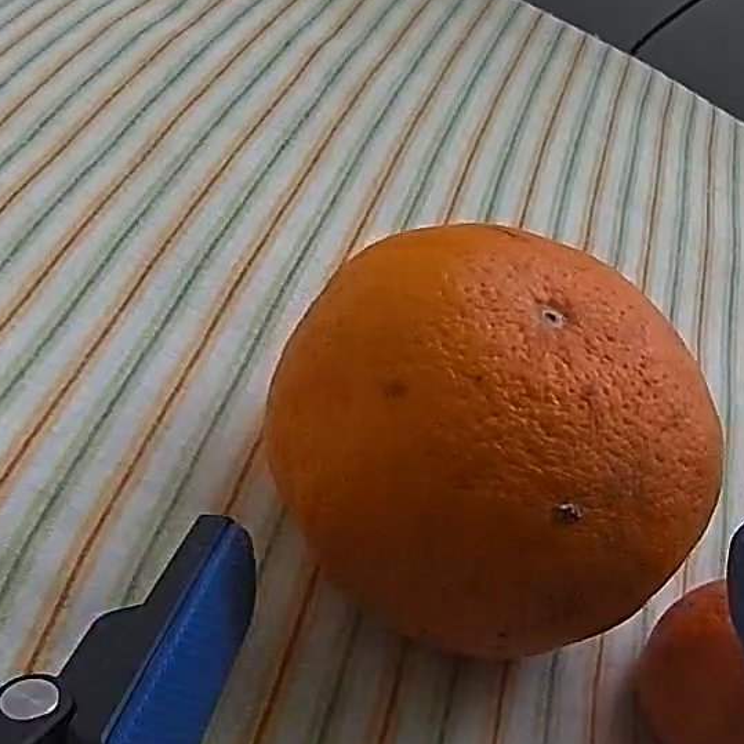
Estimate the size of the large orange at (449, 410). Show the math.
Actual span ≈ 6.5 cm
Endpoints: (308, 309), (674, 571)
Apparent span = √((674 - 308)² + (571 - 309)²) = 450 px
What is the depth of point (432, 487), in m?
0.11
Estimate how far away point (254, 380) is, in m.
0.16
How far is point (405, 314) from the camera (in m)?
0.11
